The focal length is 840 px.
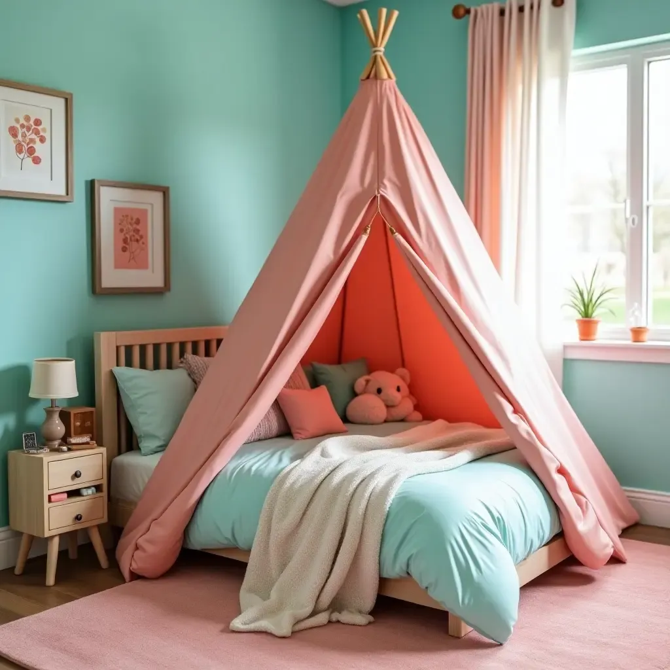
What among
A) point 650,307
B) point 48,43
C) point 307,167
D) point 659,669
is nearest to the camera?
point 659,669

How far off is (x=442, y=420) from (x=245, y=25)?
2.38m

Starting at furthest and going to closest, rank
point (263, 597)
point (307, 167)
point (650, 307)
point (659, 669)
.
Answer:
point (307, 167), point (650, 307), point (263, 597), point (659, 669)

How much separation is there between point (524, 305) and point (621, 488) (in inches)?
40.9

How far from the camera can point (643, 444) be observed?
4188 mm

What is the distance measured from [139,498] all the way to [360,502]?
1184 millimetres

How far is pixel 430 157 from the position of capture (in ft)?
12.0

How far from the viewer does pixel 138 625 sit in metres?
2.90

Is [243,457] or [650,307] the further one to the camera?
[650,307]

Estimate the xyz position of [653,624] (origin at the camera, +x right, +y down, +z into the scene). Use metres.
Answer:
(1.09, 0.99, 2.87)

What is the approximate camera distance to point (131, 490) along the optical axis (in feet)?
12.1

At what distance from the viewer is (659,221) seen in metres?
4.23

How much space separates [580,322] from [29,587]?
9.45 feet

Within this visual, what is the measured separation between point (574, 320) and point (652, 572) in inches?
60.1

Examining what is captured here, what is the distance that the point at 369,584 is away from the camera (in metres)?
2.89

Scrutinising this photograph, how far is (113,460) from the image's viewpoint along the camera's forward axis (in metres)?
3.77

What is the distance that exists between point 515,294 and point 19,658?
113 inches

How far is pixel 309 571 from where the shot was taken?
9.70ft

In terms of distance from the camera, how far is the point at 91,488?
3506mm

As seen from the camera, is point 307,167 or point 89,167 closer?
point 89,167

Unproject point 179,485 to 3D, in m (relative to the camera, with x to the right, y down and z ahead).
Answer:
(-0.63, 0.61, 3.39)

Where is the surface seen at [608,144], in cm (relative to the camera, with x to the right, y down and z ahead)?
(143, -99, 438)
